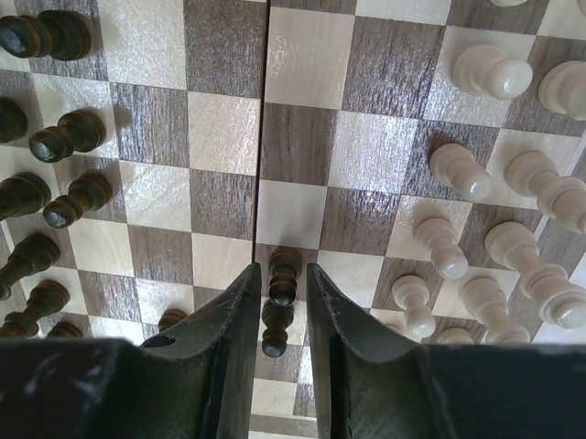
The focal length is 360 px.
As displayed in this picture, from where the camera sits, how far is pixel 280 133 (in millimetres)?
137

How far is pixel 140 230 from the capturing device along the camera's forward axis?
0.537 feet

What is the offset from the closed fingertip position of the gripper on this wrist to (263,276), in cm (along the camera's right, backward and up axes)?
(-1.0, -2.1, -0.6)

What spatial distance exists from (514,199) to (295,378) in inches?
5.69

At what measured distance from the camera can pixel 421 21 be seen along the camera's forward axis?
11.7 centimetres

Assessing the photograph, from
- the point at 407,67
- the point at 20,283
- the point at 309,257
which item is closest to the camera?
the point at 407,67

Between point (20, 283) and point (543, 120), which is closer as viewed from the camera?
point (543, 120)

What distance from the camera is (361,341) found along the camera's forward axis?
7.4cm

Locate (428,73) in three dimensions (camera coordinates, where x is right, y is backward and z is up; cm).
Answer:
(4.7, -12.4, 5.2)

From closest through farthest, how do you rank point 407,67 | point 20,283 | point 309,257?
point 407,67 → point 309,257 → point 20,283

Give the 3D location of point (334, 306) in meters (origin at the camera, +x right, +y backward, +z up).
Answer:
(0.011, -0.097, -0.023)

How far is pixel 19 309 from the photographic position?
7.68 inches

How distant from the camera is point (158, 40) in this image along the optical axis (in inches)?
4.91

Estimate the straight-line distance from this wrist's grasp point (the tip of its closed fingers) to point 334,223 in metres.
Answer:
0.030

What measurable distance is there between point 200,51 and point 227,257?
0.087 meters

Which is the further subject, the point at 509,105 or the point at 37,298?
the point at 37,298

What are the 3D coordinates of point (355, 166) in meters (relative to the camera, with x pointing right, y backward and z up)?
(0.025, -0.142, 0.022)

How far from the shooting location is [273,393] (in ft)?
0.694

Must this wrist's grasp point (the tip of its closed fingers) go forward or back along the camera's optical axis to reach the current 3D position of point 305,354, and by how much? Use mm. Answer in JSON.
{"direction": "forward", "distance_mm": 45}

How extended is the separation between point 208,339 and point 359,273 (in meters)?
0.104

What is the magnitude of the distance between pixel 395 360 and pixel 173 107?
0.413ft

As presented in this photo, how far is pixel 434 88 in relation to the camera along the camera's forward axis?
0.414ft

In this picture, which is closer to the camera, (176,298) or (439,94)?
(439,94)

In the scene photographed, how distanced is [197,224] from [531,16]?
0.144 m

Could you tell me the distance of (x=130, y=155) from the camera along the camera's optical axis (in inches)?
5.76

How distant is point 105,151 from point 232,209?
0.186 ft

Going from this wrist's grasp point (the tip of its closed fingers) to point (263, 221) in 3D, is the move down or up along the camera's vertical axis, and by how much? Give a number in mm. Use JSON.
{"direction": "up", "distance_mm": 20}
